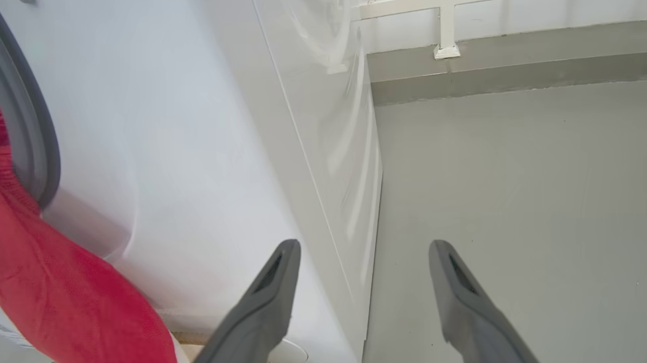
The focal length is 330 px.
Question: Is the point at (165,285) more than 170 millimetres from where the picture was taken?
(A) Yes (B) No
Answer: A

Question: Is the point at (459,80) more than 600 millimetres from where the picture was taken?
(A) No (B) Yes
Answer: B

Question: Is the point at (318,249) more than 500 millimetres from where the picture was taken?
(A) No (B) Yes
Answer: A

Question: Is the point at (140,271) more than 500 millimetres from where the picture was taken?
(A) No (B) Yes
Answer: A

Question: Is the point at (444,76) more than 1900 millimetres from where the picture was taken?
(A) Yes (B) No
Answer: B

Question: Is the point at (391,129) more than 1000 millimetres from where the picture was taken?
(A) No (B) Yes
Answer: A

